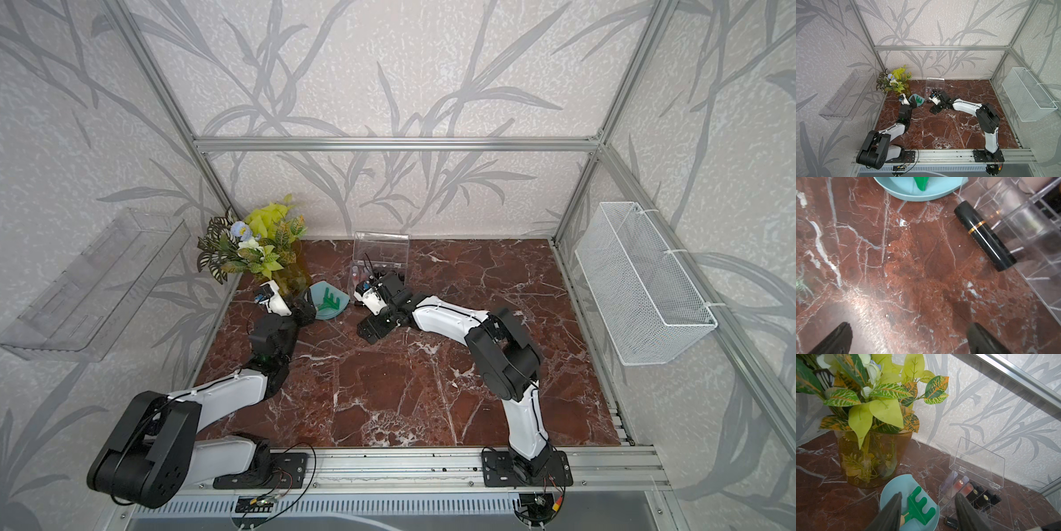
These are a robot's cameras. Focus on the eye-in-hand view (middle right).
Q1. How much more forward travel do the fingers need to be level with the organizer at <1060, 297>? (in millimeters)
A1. 36

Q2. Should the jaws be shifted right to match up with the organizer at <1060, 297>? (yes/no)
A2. Yes

